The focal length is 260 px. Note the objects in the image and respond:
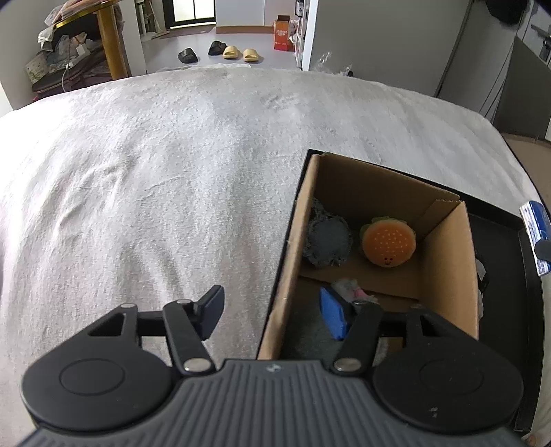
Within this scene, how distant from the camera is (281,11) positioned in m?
1.647

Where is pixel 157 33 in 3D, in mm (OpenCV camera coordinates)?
(-1240, -2112, 1951)

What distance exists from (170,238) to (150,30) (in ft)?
9.863

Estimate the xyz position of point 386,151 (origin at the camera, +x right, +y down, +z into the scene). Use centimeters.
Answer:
(17.9, -12.3, 36.4)

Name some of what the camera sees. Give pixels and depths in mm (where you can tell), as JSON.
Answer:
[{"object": "bedspread", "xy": [155, 172], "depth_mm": 314}, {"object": "grey fuzzy ball", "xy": [327, 242], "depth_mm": 219}, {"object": "tissue pack", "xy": [535, 233]}, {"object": "cardboard box", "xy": [292, 247], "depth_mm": 150}, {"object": "burger plush", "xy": [388, 246], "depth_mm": 215}]

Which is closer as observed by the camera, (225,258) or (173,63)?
(225,258)

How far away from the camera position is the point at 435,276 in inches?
7.95

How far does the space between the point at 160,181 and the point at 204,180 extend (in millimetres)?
60

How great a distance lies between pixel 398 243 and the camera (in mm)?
214

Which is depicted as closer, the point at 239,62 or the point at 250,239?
the point at 250,239

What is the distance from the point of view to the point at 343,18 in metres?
0.932

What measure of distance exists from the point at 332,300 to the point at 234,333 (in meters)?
0.124

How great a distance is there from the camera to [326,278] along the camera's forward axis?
0.225m

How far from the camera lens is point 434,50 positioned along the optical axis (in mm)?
983

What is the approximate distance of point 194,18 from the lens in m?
2.010

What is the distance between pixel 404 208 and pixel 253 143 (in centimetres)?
22.7

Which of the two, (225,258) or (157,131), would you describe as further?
(157,131)

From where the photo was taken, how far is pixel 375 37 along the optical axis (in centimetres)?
100.1
